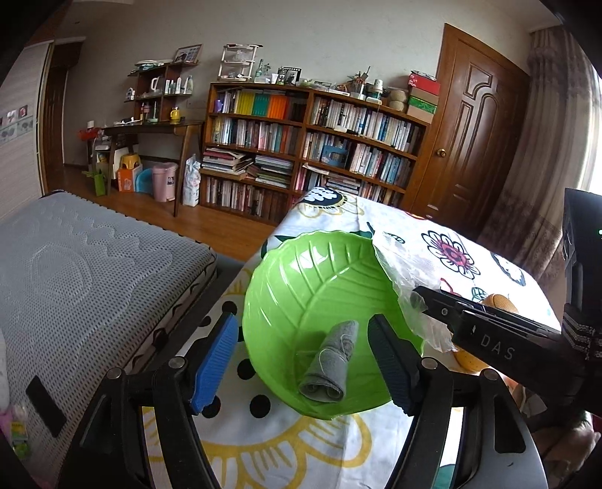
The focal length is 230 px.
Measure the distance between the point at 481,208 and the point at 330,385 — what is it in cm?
206.3

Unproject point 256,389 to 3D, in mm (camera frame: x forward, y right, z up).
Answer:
(161, -37, -108)

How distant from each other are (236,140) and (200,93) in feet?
2.194

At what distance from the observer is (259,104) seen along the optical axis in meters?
1.420

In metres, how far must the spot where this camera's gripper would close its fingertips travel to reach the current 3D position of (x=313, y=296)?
0.129

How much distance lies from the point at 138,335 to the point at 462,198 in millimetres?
2137

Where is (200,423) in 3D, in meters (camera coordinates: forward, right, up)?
(0.126, -0.075, -0.125)

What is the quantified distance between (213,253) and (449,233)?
0.755 m

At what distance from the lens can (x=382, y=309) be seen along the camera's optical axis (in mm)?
253

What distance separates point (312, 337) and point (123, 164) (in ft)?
8.701

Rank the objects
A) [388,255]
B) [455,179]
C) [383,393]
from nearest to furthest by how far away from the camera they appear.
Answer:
1. [383,393]
2. [388,255]
3. [455,179]

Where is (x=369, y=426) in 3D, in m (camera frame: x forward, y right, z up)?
(0.148, 0.056, -0.143)

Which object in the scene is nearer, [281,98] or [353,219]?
[353,219]

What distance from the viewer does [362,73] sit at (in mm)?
1226

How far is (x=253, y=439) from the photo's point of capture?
0.126m

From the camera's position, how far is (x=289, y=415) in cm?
14.8

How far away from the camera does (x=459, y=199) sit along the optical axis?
5.028 ft

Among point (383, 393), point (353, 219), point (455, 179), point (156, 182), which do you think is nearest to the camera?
point (383, 393)

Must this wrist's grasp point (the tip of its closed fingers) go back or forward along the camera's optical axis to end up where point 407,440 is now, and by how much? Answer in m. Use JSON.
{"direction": "back", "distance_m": 0.088}

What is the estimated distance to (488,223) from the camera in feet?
4.483

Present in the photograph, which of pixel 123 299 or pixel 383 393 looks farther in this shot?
pixel 123 299

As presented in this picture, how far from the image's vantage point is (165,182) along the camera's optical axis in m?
1.708

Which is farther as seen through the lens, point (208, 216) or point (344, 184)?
point (208, 216)

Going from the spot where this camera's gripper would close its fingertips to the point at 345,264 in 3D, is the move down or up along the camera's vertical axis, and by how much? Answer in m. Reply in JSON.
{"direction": "up", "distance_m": 0.023}

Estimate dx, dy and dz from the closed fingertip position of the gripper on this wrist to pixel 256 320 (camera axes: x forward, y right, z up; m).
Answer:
(0.052, -0.037, -0.019)

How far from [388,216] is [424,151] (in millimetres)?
1340

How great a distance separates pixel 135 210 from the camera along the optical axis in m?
1.602
